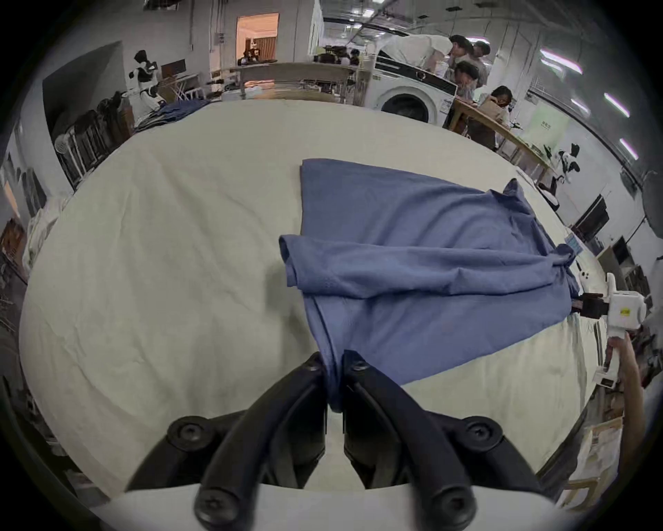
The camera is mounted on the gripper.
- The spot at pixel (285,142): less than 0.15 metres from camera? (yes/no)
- No
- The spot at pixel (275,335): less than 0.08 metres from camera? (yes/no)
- No
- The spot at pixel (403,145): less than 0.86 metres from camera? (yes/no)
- Yes
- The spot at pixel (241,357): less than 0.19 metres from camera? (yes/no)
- Yes
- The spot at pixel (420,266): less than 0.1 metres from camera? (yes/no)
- No
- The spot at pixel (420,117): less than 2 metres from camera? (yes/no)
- Yes
